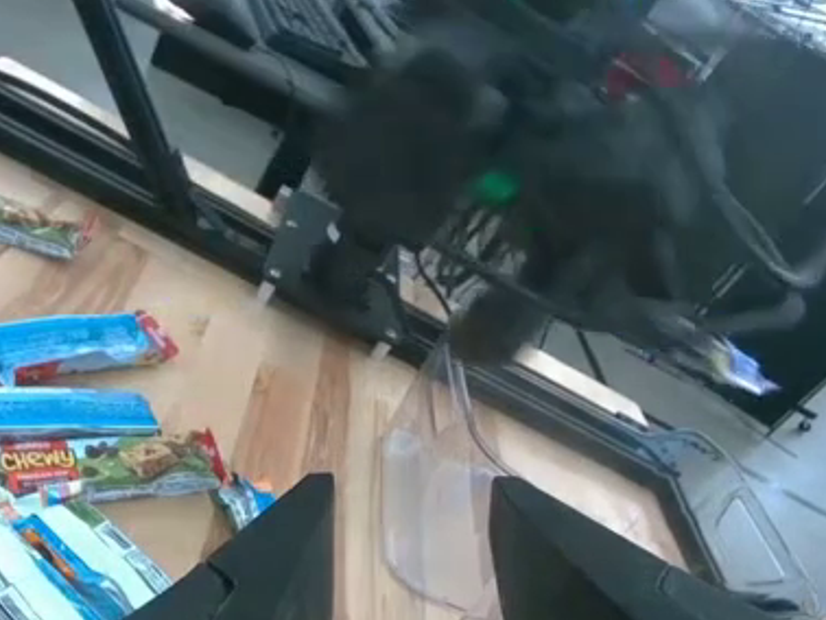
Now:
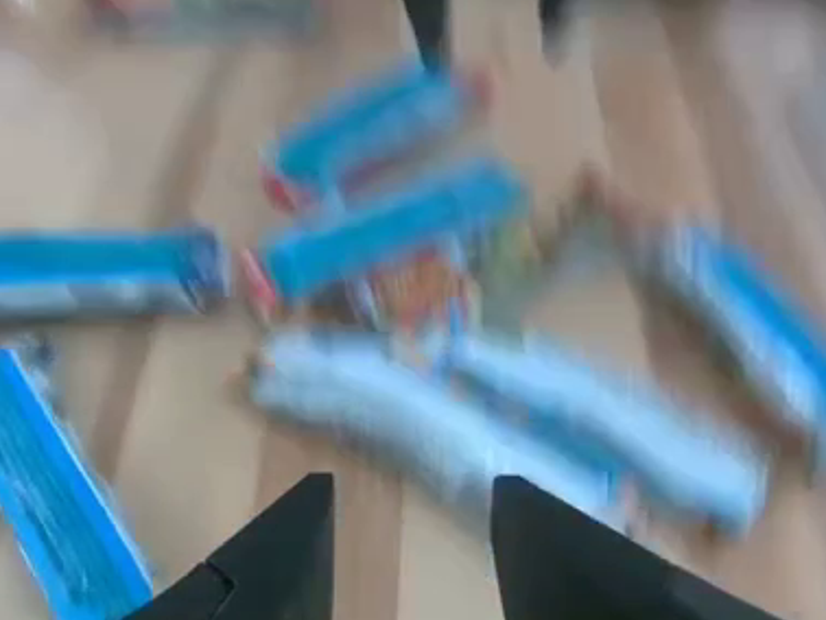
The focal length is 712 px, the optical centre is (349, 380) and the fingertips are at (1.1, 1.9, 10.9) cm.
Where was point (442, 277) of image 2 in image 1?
[60, 459]
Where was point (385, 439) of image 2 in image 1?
out of view
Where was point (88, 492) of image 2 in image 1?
out of view
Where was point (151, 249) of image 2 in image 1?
out of view
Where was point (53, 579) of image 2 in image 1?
out of view
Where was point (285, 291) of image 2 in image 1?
out of view
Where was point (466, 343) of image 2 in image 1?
[53, 510]
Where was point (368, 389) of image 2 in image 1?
out of view
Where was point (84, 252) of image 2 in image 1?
out of view
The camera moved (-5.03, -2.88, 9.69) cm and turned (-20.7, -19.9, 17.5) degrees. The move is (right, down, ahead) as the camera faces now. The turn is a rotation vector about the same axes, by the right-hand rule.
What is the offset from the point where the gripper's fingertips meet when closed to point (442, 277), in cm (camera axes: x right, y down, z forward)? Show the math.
Same point in image 1: (60, 459)
Lens distortion: small
Corrected for the turn = (60, 459) rotated by (20.7, 19.9, -17.5) degrees = (315, 245)
Shift in x = 315 - 442 = -127 px
Pixels from centre = 315 - 349 = -34 px
Depth = (focal length * move right - pixels from centre * move ahead) / shift = (712 * (-5.03) - (-34) * 9.69) / (-127) = (-3581.36 - (-329.46)) / (-127) = -3251.9 / (-127) = 25.6 cm
Right of the camera = (x - centre x) * depth / focal length = (442 - 349) * 25.6 / 712 = 3.3 cm
Down from the camera = (y - centre y) * depth / focal length = (277 - 380) * 25.6 / 712 = -3.7 cm
Offset = (right, down, depth) - fingertips = (3.3, -3.7, 25.6) - (1.1, 1.9, 10.9) = (2.2, -5.6, 14.7) cm
Between the fingers? no
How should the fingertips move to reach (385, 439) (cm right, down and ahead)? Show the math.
Same point in image 1: out of view, so can't triangulate
Estimated depth ≈ 21.9 cm
Right of the camera = (x - centre x) * depth / focal length = (385 - 349) * 21.9 / 712 = 1.1 cm
Down from the camera = (y - centre y) * depth / focal length = (439 - 380) * 21.9 / 712 = 1.8 cm
Offset = (right, down, depth) - fingertips = (1.1, 1.8, 21.9) - (1.1, 1.9, 10.9) = (0.0, -0.1, 11.0) cm
Between the fingers? no
